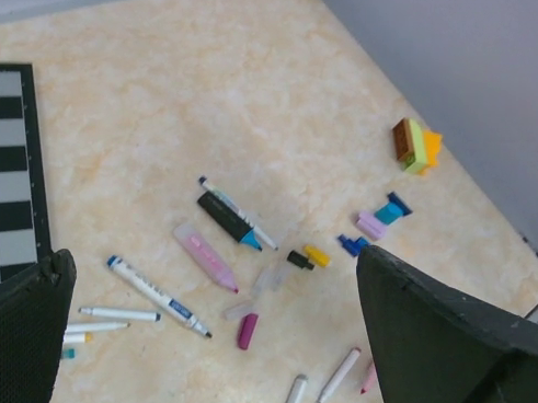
Operator: How far apart sideways are the gripper tips and the pink pen near column 196, row 245, and in what direction?
Robot: Left by 2.7 centimeters.
Operator: What forward distance along the gripper's pointing direction separates the fingertips from the pink pen near column 196, row 245?
Robot: Roughly 23.2 centimeters.
